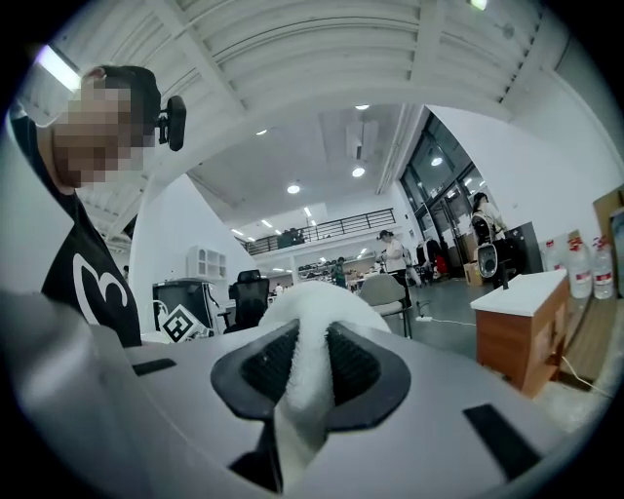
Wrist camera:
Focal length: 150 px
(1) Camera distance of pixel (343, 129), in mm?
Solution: It's 4274 millimeters away.
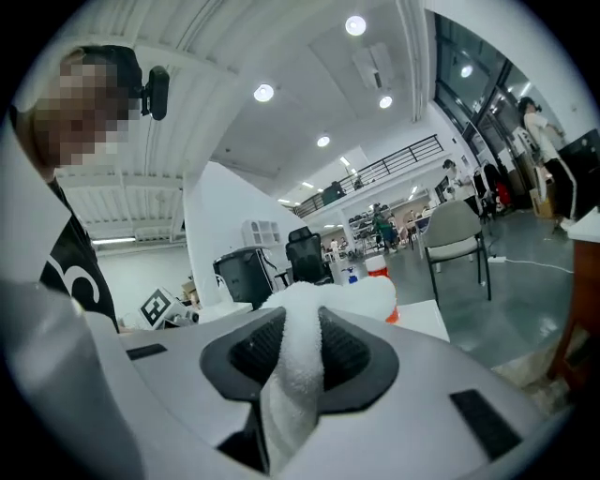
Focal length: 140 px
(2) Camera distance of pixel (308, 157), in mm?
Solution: It's 6243 millimeters away.
